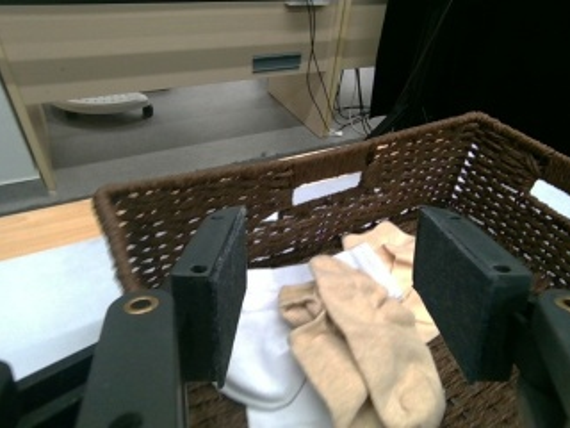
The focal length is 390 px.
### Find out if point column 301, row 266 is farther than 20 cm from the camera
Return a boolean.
true

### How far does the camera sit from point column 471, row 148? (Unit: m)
approximately 0.425 m

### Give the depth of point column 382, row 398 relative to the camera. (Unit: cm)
approximately 24.5 cm

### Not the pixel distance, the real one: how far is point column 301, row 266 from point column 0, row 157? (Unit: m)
approximately 1.352 m

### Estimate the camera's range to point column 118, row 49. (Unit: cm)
approximately 128.1 cm

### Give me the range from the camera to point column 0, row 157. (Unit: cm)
approximately 128.7 cm

